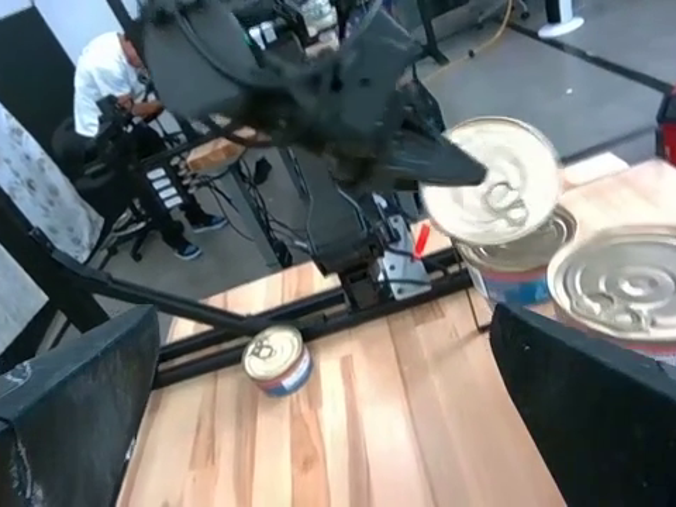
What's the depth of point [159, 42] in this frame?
Around 9.7 inches.
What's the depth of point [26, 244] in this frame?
Around 20.3 inches.
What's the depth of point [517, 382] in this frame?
Around 4.0 inches.
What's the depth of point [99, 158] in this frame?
Around 62.0 inches.
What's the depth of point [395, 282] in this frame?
Around 24.7 inches.
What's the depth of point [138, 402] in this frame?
Around 3.6 inches.
